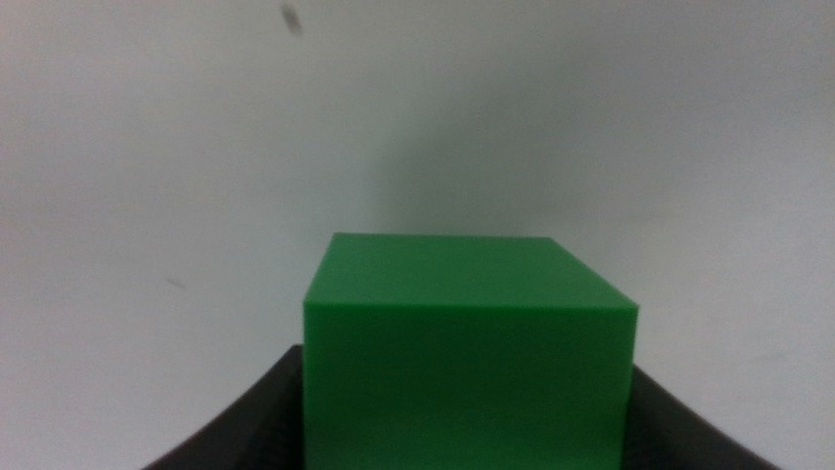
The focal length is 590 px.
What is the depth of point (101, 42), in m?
0.14
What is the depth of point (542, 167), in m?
0.15
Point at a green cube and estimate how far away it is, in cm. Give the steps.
Position in the image: (471, 332)
Endpoints: (305, 351), (632, 357)
Size in the image = sqrt((632 - 305)**2 + (357 - 351)**2) = 327 px
True size ~ 5.7 cm
Depth = focal length * true size / size in the image = 590 * 5.7 / 327 = 10.3 cm
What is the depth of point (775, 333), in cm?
16.5
